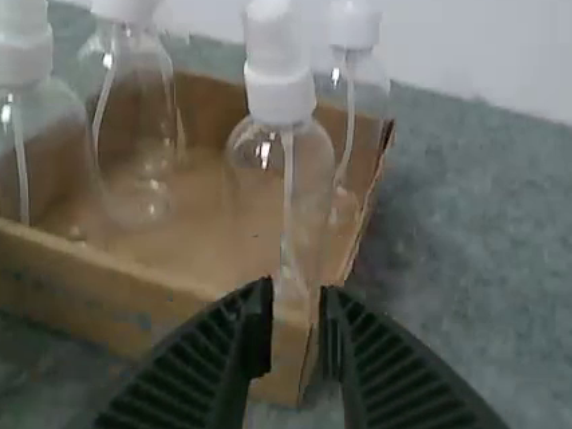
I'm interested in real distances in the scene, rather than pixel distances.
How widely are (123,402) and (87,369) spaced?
0.555 feet

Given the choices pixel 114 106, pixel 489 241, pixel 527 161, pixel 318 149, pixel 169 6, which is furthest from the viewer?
pixel 169 6

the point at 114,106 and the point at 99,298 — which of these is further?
the point at 114,106

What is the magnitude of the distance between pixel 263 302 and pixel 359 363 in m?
0.024

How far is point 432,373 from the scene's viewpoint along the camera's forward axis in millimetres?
97

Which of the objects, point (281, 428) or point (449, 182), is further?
point (449, 182)

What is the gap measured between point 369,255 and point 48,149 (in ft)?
0.531

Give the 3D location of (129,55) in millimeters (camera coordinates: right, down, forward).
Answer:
(-68, -69, 266)

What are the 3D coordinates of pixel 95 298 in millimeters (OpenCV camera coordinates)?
(-69, 30, 230)

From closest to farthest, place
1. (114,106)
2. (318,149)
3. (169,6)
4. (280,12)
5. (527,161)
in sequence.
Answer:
(280,12) < (318,149) < (114,106) < (527,161) < (169,6)

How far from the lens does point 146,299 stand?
0.218m

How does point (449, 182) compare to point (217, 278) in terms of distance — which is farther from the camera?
point (449, 182)

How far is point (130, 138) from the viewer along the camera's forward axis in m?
0.308

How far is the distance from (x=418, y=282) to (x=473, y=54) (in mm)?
219

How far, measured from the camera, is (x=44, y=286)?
9.40 inches

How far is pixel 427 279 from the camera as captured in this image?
307 millimetres

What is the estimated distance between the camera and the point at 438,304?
29.4 cm

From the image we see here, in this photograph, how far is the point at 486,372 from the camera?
264mm

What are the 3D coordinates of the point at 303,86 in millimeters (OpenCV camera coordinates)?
(6, -44, 205)

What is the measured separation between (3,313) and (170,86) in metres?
0.125

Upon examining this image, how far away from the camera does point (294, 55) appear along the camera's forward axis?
19.8 centimetres

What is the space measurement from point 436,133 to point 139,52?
0.233m

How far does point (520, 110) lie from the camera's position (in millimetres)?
454
